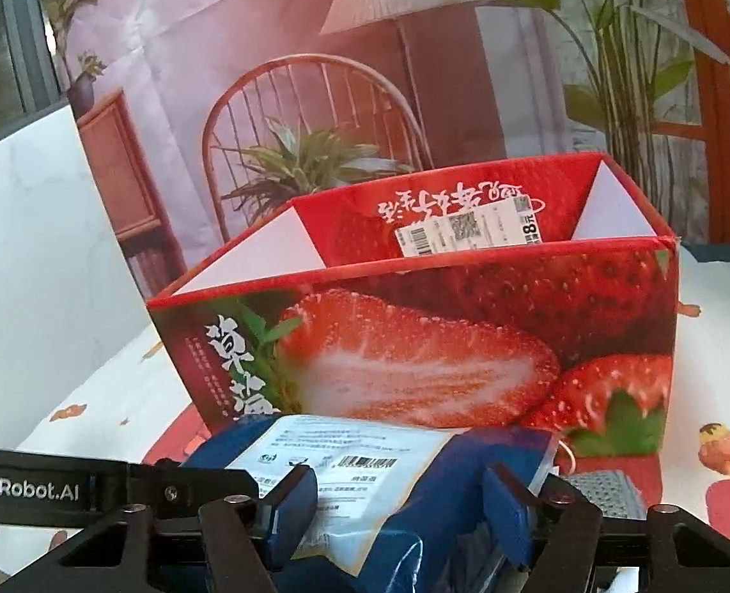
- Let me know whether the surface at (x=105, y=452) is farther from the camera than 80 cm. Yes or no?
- no
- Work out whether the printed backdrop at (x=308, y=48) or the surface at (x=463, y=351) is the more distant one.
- the printed backdrop at (x=308, y=48)
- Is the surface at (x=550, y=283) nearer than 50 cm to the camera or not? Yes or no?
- yes
